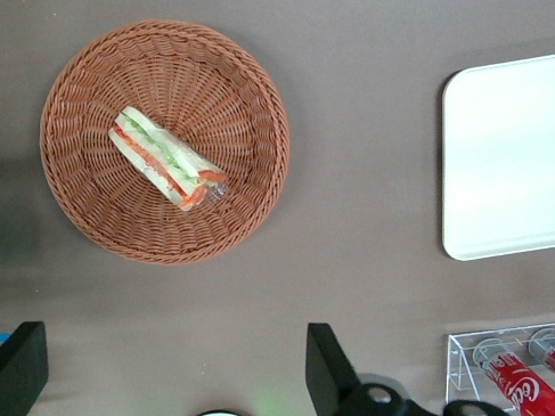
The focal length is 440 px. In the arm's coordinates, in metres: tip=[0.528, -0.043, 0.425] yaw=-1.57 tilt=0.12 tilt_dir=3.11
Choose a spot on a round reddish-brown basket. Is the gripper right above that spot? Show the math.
Round reddish-brown basket: at (84, 103)
Going straight down, the gripper lands at: (202, 139)
Gap right in the image ≈ -0.142 m
Gap up in the image ≈ 0.047 m
Image right, in the arm's axes = (cos(yaw), sin(yaw)) = (cos(-1.57), sin(-1.57)) = (0.001, -1.000)
Image up, in the arm's axes = (-sin(yaw), cos(yaw)) = (1.000, 0.001)
Move = gap right * image right + gap up * image up = -0.142 * (0.001, -1.000) + 0.047 * (1.000, 0.001) = (0.047, 0.142) m
New position = tip + move = (0.528, -0.043) + (0.047, 0.142) = (0.575, 0.099) m
Distance to move = sqrt(0.047^2 + 0.142^2) = 0.150 m
Lined up (within 0.02 m)? 0.150 >= 0.02, so no
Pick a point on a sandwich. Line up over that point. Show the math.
Sandwich: at (169, 158)
Going straight down, the gripper lands at: (202, 139)
Gap right in the image ≈ -0.034 m
Gap up in the image ≈ -0.007 m
Image right, in the arm's axes = (cos(yaw), sin(yaw)) = (cos(-1.57), sin(-1.57)) = (0.001, -1.000)
Image up, in the arm's axes = (-sin(yaw), cos(yaw)) = (1.000, 0.001)
Move = gap right * image right + gap up * image up = -0.034 * (0.001, -1.000) + (-0.007) * (1.000, 0.001) = (-0.007, 0.034) m
New position = tip + move = (0.528, -0.043) + (-0.007, 0.034) = (0.521, -0.009) m
Distance to move = sqrt((-0.007)^2 + 0.034^2) = 0.035 m
Lined up before moving (within 0.02 m)? 0.035 >= 0.02, so no
